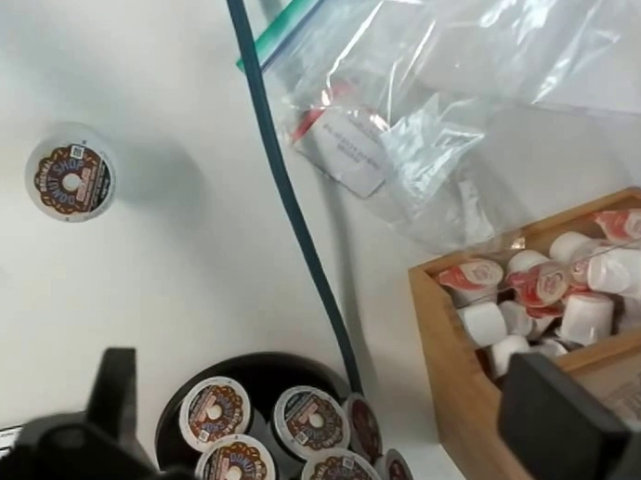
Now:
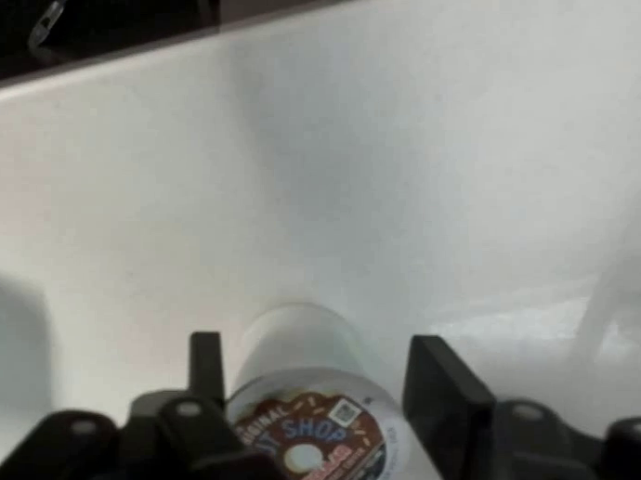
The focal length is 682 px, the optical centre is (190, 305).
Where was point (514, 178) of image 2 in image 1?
[125, 21]
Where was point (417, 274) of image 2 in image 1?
[108, 87]
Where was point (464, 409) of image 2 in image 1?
on the gripper
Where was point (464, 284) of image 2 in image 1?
[133, 83]
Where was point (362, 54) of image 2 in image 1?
out of view
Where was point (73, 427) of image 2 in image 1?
on the gripper
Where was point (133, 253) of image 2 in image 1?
out of view
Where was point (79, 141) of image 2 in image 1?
out of view
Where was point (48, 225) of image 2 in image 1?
out of view
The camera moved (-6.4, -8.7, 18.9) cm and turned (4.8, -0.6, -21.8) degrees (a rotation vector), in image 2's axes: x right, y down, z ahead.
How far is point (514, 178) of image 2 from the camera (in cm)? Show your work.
Same point in image 1: (125, 21)
Lens distortion: small
Without the rotation = (125, 21) rotated by (-4.8, 0.6, 21.8) degrees = (230, 82)
Disparity in x = 230 − 514 = -284 px
Pixels from centre = 230 − 190 = 40 px
Depth = (focal length × move right − pixels from centre × move ahead) ÷ disparity = (682 × (-6.4) − 40 × 18.9) ÷ (-284) = (-4364.8 − 756) ÷ (-284) = -5120.8 ÷ (-284) = 18.0 cm
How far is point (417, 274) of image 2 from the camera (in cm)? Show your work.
Same point in image 1: (108, 87)
Lens distortion: small
Without the rotation = (108, 87) rotated by (-4.8, 0.6, 21.8) degrees = (191, 134)
Disparity in x = 191 − 417 = -226 px
Pixels from centre = 191 − 190 = 1 px
Depth = (focal length × move right − pixels from centre × move ahead) ÷ disparity = (682 × (-6.4) − 1 × 18.9) ÷ (-226) = (-4364.8 − 18.9) ÷ (-226) = -4383.7 ÷ (-226) = 19.4 cm
